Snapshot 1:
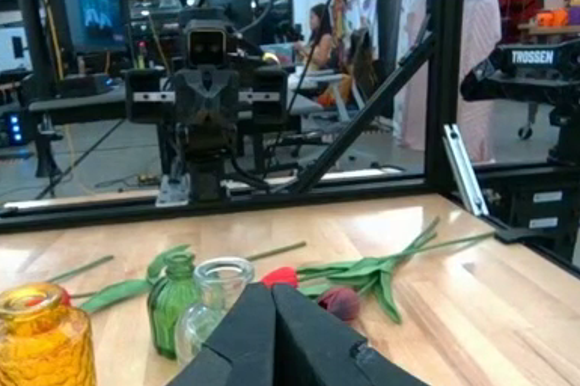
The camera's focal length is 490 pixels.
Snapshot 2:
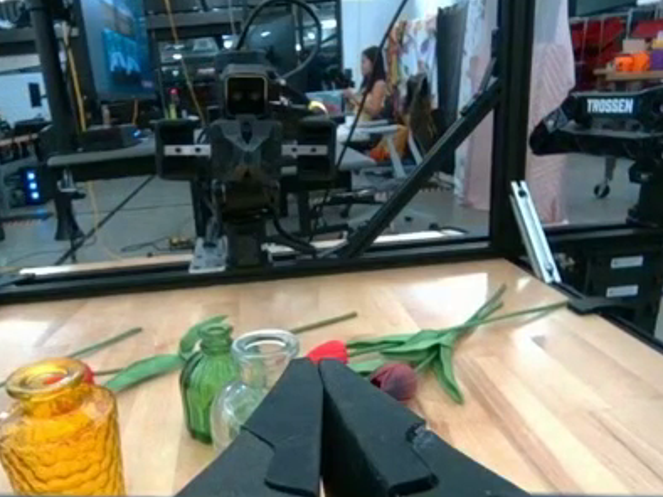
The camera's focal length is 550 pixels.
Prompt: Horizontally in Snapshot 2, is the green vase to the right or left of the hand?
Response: left

